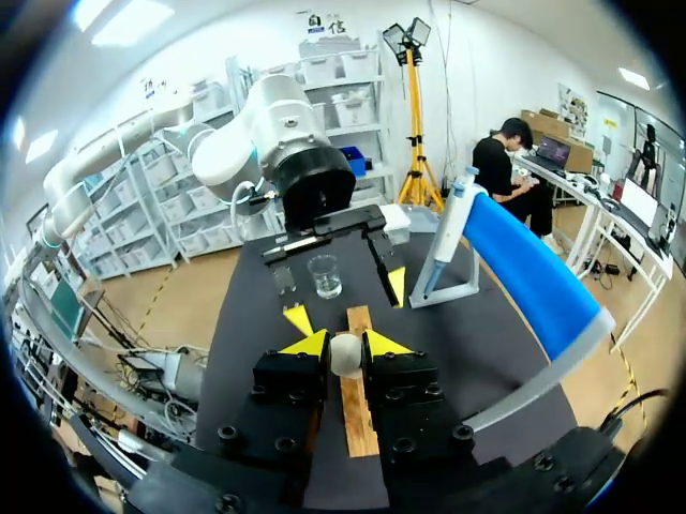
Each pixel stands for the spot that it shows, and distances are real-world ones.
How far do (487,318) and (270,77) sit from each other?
59.6 centimetres

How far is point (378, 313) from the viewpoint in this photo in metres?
0.460

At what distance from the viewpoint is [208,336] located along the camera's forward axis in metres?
1.331

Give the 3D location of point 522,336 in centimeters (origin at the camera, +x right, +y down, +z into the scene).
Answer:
(35.4, 17.6, 33.0)

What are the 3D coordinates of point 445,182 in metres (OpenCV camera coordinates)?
(1.186, -0.819, 2.482)

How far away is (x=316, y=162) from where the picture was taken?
0.167m

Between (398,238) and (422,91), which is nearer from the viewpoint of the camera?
(398,238)

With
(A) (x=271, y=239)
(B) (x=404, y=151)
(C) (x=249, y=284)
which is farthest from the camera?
(B) (x=404, y=151)

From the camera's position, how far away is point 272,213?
2005mm

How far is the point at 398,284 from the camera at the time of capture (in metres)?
0.217

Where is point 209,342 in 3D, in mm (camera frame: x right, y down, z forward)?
(-983, 657, 1297)

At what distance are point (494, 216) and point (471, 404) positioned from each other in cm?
29.6

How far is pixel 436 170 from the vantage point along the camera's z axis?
2.398m

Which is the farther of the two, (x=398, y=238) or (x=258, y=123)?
(x=398, y=238)

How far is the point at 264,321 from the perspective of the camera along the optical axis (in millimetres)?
476

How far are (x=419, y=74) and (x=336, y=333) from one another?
98.65 inches

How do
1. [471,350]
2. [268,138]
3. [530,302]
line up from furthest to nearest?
1. [471,350]
2. [268,138]
3. [530,302]

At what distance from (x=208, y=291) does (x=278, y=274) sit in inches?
76.35

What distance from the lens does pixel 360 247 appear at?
2.140ft

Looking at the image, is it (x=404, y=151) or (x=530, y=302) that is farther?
(x=404, y=151)

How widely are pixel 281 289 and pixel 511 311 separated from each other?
46.7 centimetres

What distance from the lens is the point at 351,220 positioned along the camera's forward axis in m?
0.228

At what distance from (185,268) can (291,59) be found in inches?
96.27
